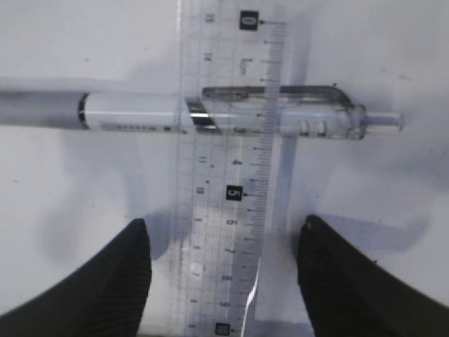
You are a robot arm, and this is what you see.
### lateral delta fingertips to the white pen at (x=312, y=111)
[m] No need to be exact. Format: JSON Use signs: + is right.
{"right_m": 0.03}

